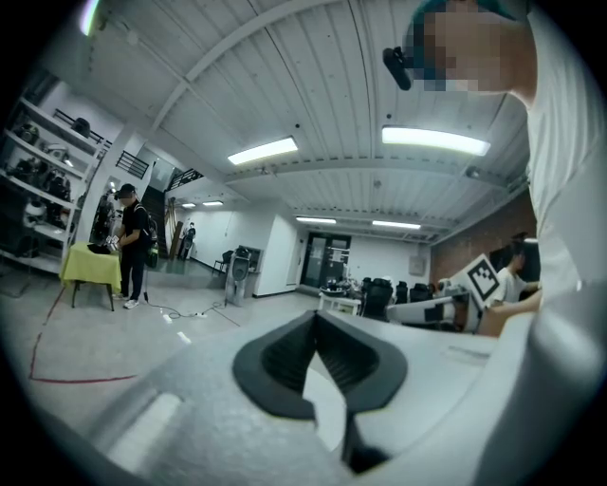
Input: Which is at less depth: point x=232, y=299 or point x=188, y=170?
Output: Point x=232, y=299
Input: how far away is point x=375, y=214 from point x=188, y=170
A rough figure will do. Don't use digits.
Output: Seven hundred sixty-four centimetres
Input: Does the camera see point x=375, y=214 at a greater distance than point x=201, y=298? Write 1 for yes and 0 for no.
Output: 1
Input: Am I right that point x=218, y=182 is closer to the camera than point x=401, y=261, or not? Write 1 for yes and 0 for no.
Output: 1
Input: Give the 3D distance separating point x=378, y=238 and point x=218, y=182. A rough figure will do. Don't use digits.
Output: Five hundred forty-six centimetres
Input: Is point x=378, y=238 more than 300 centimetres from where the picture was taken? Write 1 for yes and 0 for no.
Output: 1
